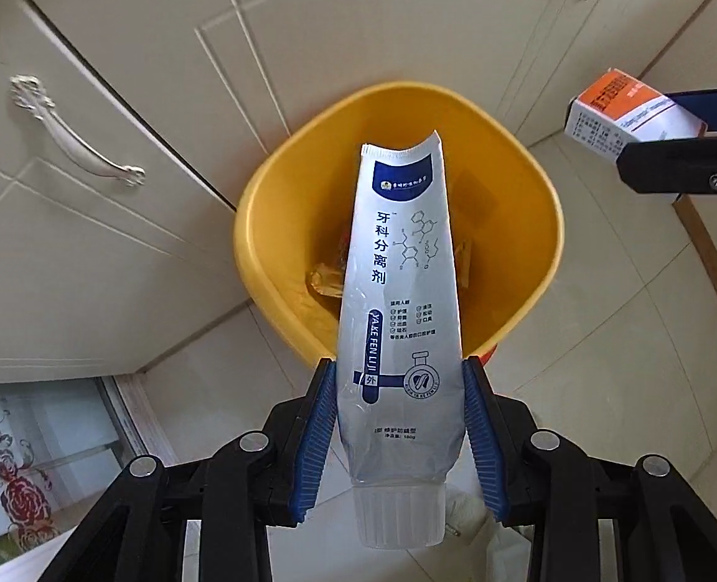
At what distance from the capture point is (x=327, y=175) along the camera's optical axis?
0.345 meters

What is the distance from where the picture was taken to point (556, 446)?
0.226 feet

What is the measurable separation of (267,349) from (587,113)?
71.1cm

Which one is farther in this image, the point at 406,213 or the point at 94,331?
the point at 94,331

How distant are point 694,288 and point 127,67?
1102 mm

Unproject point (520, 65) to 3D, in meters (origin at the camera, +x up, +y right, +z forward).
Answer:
(0.253, 0.175, 0.346)

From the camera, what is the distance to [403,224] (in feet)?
0.497

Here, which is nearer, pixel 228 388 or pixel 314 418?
pixel 314 418

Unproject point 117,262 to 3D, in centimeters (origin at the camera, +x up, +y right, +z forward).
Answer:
(2.4, -23.6, 31.9)

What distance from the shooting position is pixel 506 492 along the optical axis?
63mm

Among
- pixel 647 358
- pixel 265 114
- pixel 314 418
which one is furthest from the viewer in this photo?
pixel 647 358

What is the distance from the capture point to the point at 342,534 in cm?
68.6

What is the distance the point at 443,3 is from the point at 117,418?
2.969 ft

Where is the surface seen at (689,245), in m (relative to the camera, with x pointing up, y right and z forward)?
(0.106, 0.831, 0.694)

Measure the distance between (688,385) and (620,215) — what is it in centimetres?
46.3

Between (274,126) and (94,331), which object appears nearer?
(274,126)

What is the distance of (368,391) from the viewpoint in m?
0.117

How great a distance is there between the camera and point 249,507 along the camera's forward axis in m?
0.059

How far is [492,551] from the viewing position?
480 mm

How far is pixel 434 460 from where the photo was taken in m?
0.097

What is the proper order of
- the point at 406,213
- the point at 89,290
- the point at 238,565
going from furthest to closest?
1. the point at 89,290
2. the point at 406,213
3. the point at 238,565

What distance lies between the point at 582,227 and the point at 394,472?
0.808 metres

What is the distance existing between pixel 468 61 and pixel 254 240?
0.254 meters
